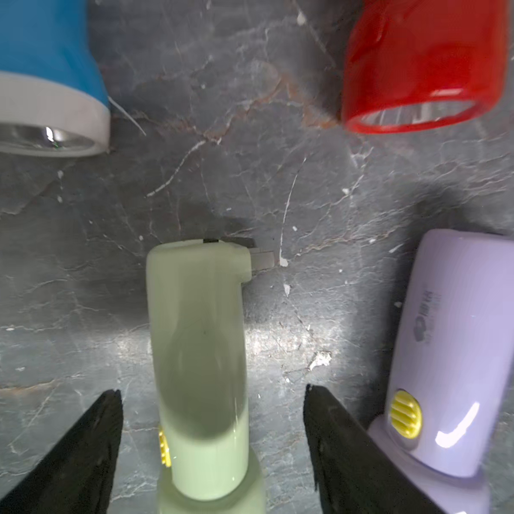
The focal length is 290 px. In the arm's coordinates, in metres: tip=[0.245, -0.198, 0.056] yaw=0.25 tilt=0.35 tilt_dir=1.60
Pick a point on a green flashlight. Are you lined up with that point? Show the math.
Green flashlight: pixel (199, 338)
Spot straight below the gripper: (213, 398)
Error right in the image ≈ -0.005 m
Error up in the image ≈ 0.020 m
Image right, in the arm's axes = (cos(yaw), sin(yaw)) = (cos(0.25), sin(0.25)) = (0.969, 0.247)
Image up, in the arm's axes = (-sin(yaw), cos(yaw)) = (-0.247, 0.969)
Move = error right * image right + error up * image up = -0.005 * (0.969, 0.247) + 0.020 * (-0.247, 0.969) = (-0.010, 0.018) m
Goal = tip + move = (0.245, -0.198) + (-0.010, 0.018) = (0.235, -0.180) m
Distance to move = sqrt((-0.010)^2 + 0.018^2) = 0.021 m
Lined up (within 0.02 m)? 0.021 >= 0.02, so no
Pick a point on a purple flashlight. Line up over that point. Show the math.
Purple flashlight: pixel (462, 356)
Spot straight below the gripper: (213, 398)
Error right in the image ≈ 0.091 m
Error up in the image ≈ 0.011 m
Image right, in the arm's axes = (cos(yaw), sin(yaw)) = (cos(0.25), sin(0.25)) = (0.969, 0.247)
Image up, in the arm's axes = (-sin(yaw), cos(yaw)) = (-0.247, 0.969)
Move = error right * image right + error up * image up = 0.091 * (0.969, 0.247) + 0.011 * (-0.247, 0.969) = (0.085, 0.033) m
Goal = tip + move = (0.245, -0.198) + (0.085, 0.033) = (0.330, -0.165) m
Distance to move = sqrt(0.085^2 + 0.033^2) = 0.091 m
Lined up to begin with (within 0.02 m)? 0.091 >= 0.02, so no
